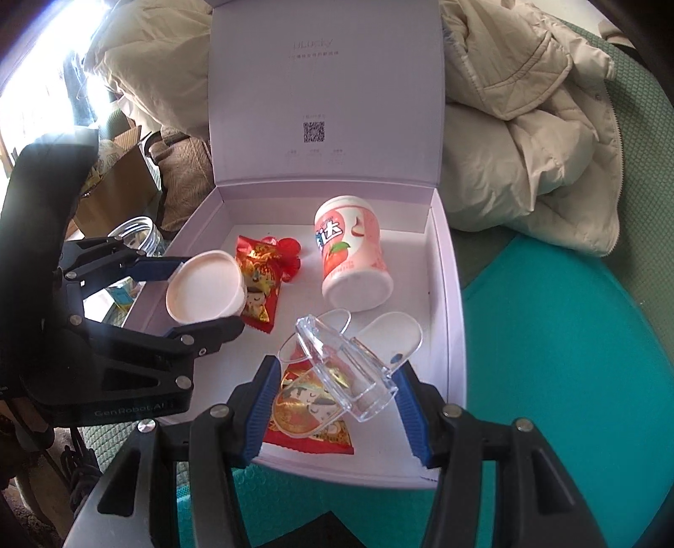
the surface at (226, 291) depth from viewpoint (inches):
6.1
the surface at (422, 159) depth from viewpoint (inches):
7.5
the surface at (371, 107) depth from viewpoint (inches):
6.8
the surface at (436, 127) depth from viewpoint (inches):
6.8
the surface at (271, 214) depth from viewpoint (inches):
10.1
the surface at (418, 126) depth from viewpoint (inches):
6.9
